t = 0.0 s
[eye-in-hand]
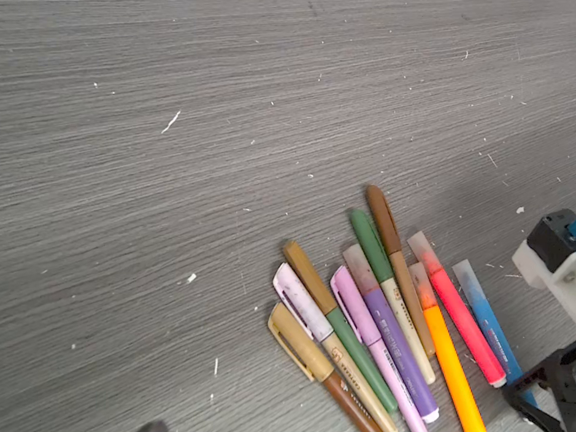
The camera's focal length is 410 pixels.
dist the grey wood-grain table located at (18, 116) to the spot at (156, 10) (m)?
0.138
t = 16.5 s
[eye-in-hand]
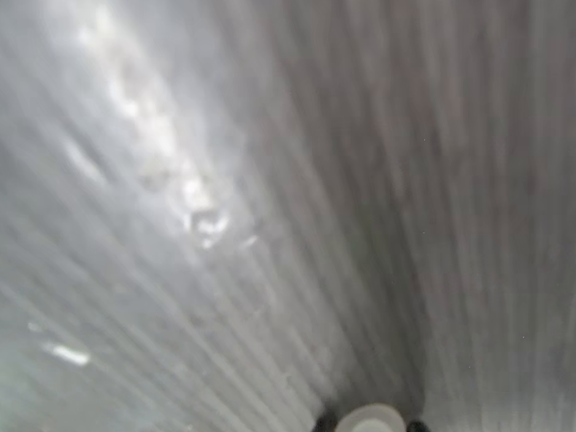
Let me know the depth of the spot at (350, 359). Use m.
0.076
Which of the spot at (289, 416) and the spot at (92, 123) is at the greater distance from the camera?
spot at (289, 416)
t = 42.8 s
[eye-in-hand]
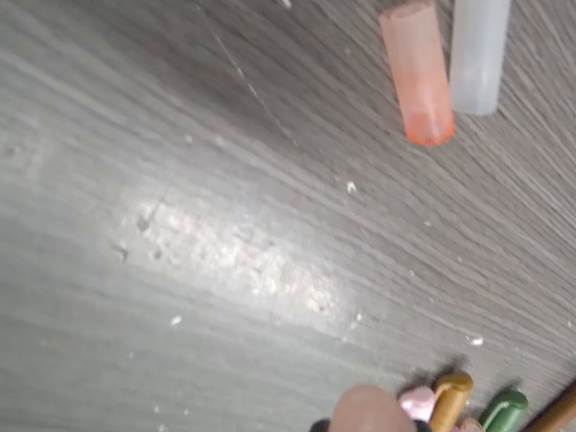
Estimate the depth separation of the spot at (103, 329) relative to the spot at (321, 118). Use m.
0.022
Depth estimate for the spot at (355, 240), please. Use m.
0.146
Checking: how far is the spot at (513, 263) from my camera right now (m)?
0.169
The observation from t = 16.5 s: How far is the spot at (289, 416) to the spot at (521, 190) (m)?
0.067
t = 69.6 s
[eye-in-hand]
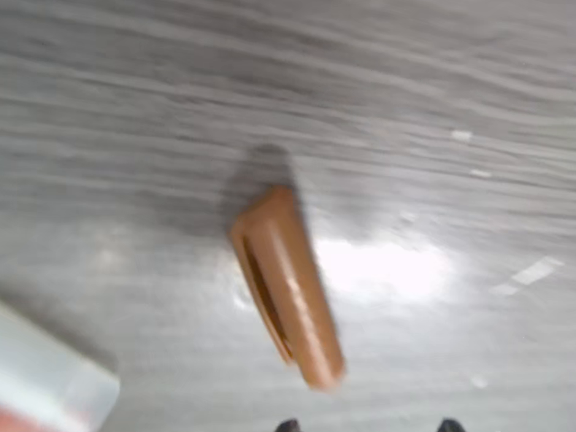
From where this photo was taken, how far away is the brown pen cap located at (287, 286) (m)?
0.100
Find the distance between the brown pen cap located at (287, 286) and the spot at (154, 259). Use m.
0.033
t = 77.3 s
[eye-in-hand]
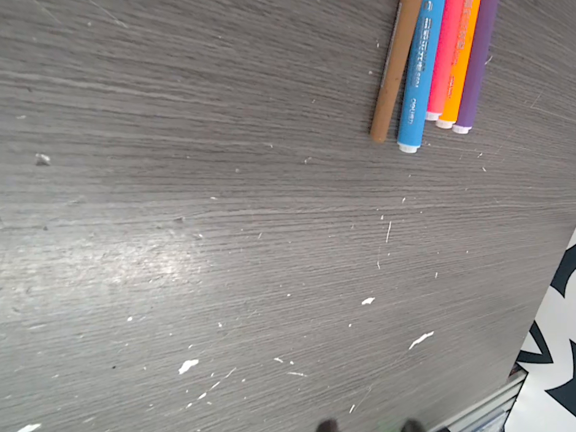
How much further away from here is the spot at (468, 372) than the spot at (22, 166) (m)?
0.322
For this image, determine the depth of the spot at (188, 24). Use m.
0.177
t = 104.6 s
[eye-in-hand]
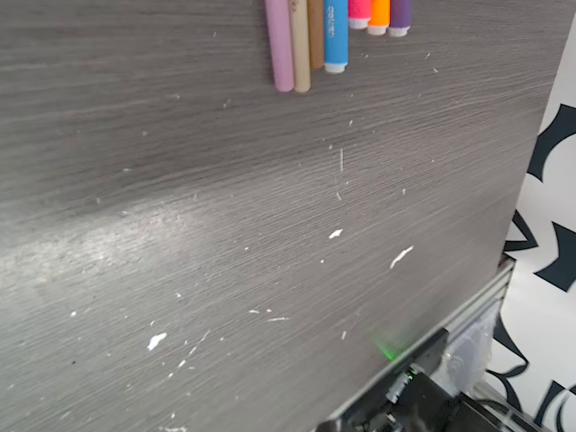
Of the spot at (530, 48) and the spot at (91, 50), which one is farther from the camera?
spot at (530, 48)
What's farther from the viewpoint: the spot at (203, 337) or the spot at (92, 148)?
spot at (203, 337)
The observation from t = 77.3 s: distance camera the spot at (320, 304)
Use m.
0.289
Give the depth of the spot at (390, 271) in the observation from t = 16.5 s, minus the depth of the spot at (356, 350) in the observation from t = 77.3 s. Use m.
-0.276
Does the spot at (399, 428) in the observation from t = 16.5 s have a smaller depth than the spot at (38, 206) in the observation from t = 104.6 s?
Yes.
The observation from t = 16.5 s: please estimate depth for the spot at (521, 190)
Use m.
0.050
